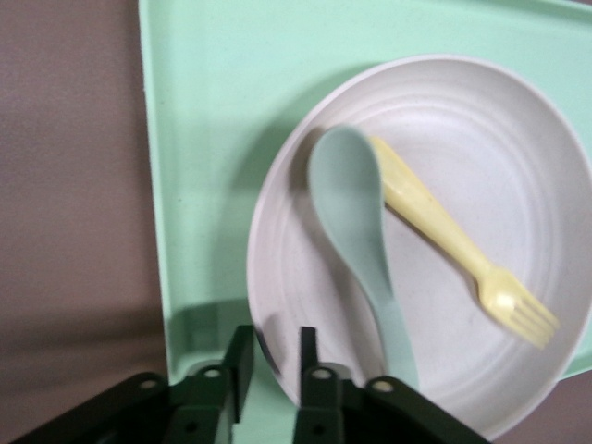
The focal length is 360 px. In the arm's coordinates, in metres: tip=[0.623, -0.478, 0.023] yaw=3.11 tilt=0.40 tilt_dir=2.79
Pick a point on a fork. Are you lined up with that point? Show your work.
Fork: pixel (444, 237)
Where the gripper would land: (276, 361)
Gap right in the image ≈ 0.092 m
Gap up in the image ≈ 0.050 m
Image right, in the arm's axes = (cos(yaw), sin(yaw)) = (cos(3.11), sin(3.11)) = (-1.000, 0.032)
Image up, in the arm's axes = (-sin(yaw), cos(yaw)) = (-0.032, -1.000)
Move = gap right × image right + gap up × image up = 0.092 × (-1.000, 0.032) + 0.050 × (-0.032, -1.000) = (-0.094, -0.047) m
Goal = tip + move = (0.623, -0.478) + (-0.094, -0.047) = (0.529, -0.525) m
Length of the move = √((-0.094)² + (-0.047)²) = 0.105 m
Lined up (within 0.02 m)? 0.105 ≥ 0.02, so no
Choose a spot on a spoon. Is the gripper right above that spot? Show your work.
Spoon: pixel (357, 213)
Where the gripper would land: (276, 361)
Gap right in the image ≈ 0.037 m
Gap up in the image ≈ 0.067 m
Image right, in the arm's axes = (cos(yaw), sin(yaw)) = (cos(3.11), sin(3.11)) = (-1.000, 0.032)
Image up, in the arm's axes = (-sin(yaw), cos(yaw)) = (-0.032, -1.000)
Move = gap right × image right + gap up × image up = 0.037 × (-1.000, 0.032) + 0.067 × (-0.032, -1.000) = (-0.039, -0.066) m
Goal = tip + move = (0.623, -0.478) + (-0.039, -0.066) = (0.584, -0.544) m
Length of the move = √((-0.039)² + (-0.066)²) = 0.077 m
Lined up (within 0.02 m)? 0.077 ≥ 0.02, so no
